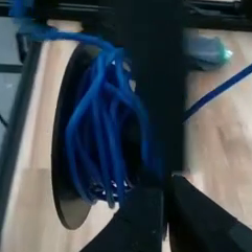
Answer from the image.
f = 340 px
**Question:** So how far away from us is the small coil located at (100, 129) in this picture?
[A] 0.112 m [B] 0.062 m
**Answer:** A

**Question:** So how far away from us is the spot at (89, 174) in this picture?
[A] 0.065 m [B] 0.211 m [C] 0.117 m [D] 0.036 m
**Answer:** C

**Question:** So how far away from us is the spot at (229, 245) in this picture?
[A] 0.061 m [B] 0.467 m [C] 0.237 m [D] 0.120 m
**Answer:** A

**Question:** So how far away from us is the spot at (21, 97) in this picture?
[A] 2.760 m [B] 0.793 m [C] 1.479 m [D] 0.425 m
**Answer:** D

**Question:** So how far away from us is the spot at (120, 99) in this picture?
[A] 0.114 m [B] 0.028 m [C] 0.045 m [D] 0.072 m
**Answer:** A

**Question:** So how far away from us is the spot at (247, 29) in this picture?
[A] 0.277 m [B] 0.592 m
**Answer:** B

